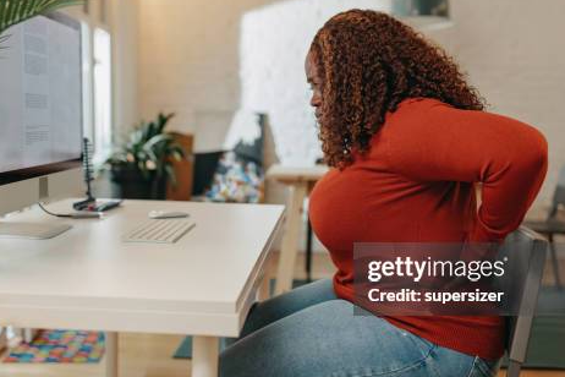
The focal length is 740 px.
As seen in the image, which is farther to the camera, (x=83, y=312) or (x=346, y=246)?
(x=346, y=246)

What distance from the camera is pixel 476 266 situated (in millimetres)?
1375

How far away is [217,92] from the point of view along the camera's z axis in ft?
18.3

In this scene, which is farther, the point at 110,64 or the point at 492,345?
the point at 110,64

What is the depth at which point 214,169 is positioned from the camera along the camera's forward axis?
17.3 ft

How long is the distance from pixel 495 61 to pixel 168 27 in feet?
7.95

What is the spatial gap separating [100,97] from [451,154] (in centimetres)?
399

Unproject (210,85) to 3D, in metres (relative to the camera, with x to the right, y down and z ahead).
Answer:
(-0.54, -0.77, 5.55)

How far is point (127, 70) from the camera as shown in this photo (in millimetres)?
5237

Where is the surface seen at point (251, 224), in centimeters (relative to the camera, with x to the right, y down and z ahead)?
(-8, 9, 186)

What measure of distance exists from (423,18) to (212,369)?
3.88m

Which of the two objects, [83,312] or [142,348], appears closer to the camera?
[83,312]

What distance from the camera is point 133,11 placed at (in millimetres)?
5331

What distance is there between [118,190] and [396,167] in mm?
3160

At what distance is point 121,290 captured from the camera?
1.16 meters

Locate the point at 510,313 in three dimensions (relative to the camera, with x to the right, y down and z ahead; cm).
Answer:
(41, 23, 134)

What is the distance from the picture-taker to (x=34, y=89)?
1.72 metres

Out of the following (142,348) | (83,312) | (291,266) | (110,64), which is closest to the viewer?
(83,312)

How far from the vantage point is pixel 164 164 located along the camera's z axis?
14.5ft

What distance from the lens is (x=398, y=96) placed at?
53.5 inches

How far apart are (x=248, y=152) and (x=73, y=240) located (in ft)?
12.5

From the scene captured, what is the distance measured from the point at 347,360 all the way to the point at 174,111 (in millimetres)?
4436

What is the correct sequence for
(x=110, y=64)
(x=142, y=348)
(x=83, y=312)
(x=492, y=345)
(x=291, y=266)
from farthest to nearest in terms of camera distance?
(x=110, y=64), (x=291, y=266), (x=142, y=348), (x=492, y=345), (x=83, y=312)
